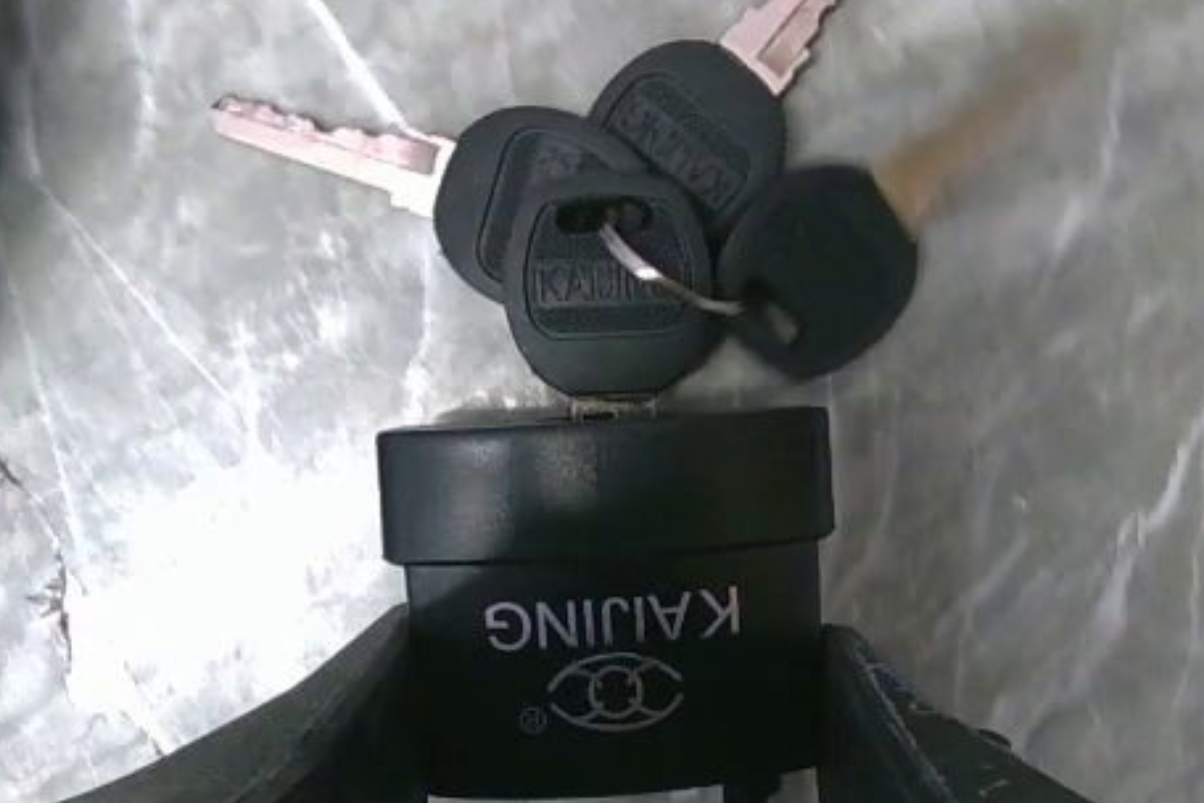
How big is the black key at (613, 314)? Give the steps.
True span ≈ 2.8 cm
Endpoints: (607, 174), (617, 396)
Apparent span = √((617 - 607)² + (396 - 174)²) = 222 px
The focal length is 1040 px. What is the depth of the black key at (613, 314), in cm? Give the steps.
Distance = focal length · true span / apparent span = 1040 · 2.8 / 222 = 13.1 cm
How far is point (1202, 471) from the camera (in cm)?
15.2
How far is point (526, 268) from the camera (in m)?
0.132
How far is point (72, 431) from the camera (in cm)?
15.1
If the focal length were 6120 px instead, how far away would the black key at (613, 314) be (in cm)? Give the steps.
Distance = focal length · true span / apparent span = 6120 · 2.8 / 222 = 77.2 cm
